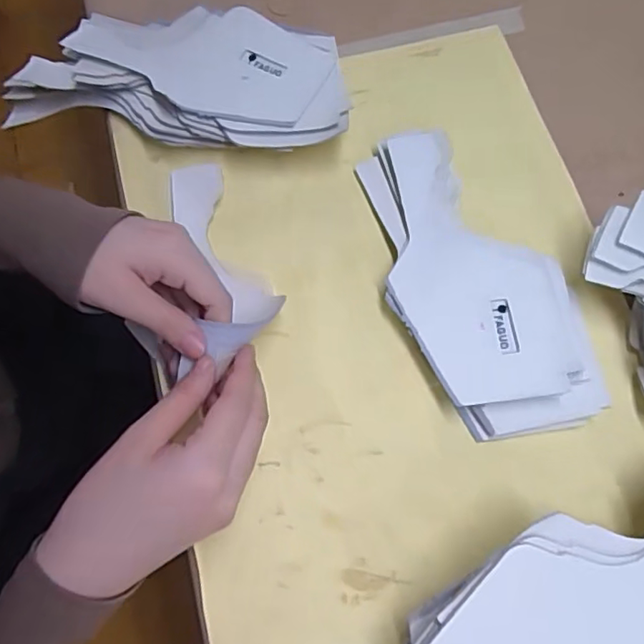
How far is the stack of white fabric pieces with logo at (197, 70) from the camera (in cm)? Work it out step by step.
Edge pixels: (5, 81), (349, 94)
Actual span ≈ 25.9 cm
Span in the image = √((349 - 5)² + (94 - 81)²) = 344 px
Focal length ≈ 570 px
Distance = focal length · actual span / span in the image = 570 · 25.9 / 344 = 42.9 cm
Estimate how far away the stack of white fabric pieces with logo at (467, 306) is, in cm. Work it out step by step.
Edge pixels: (383, 140), (567, 428)
Actual span ≈ 22.8 cm
Span in the image = √((567 - 383)² + (428 - 140)²) = 342 px
Distance = focal length · actual span / span in the image = 570 · 22.8 / 342 = 38.0 cm
